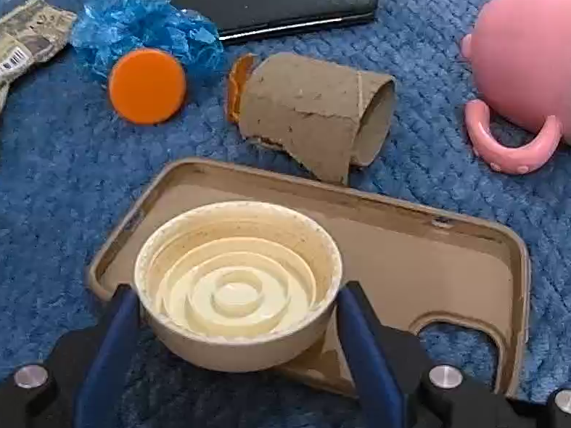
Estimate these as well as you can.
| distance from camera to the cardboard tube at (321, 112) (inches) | 7 |
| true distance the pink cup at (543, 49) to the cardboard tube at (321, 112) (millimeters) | 102 |
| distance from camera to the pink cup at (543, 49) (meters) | 0.15 |
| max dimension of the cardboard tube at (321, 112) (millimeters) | 66 |
